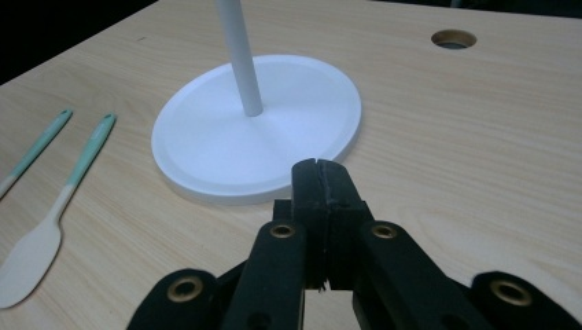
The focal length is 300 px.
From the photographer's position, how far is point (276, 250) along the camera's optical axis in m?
0.07

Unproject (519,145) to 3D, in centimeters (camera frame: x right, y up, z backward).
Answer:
(18.7, 1.6, -24.2)

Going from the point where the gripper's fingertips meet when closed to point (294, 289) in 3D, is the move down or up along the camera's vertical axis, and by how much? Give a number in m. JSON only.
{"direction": "down", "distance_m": 0.016}

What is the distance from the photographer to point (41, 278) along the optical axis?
222 millimetres

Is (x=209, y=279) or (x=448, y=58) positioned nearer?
(x=209, y=279)

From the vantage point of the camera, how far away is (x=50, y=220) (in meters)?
0.25

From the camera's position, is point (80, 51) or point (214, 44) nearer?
point (214, 44)

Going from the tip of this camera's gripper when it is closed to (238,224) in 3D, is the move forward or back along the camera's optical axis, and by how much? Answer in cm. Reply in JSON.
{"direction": "forward", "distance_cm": 11.7}

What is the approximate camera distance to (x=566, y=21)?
351mm

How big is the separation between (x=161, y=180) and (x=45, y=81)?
31.6 centimetres

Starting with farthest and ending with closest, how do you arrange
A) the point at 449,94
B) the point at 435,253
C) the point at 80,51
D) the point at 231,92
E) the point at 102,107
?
the point at 80,51 > the point at 102,107 > the point at 231,92 > the point at 449,94 > the point at 435,253

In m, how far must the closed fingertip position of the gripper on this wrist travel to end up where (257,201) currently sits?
0.13

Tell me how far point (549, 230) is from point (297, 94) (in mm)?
231

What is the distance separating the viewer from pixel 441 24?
386 millimetres

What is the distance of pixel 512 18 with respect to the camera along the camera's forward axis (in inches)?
14.60

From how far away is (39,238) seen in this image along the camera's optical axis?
0.24m

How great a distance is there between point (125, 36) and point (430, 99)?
0.49 m

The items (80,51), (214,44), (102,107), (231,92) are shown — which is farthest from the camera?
(80,51)

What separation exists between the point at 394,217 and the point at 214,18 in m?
0.44

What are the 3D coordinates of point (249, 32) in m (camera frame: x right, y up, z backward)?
(-0.061, 0.196, -0.441)

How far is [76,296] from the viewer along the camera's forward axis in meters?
0.21

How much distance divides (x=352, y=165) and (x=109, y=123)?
0.880 feet

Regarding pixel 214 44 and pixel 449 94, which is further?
pixel 214 44

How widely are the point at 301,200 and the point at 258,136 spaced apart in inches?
7.76

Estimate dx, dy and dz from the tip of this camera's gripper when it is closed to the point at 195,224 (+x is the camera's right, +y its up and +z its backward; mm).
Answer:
(-83, -41, -122)

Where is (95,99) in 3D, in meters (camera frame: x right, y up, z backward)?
(-0.249, 0.083, -0.378)

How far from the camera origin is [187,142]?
283mm
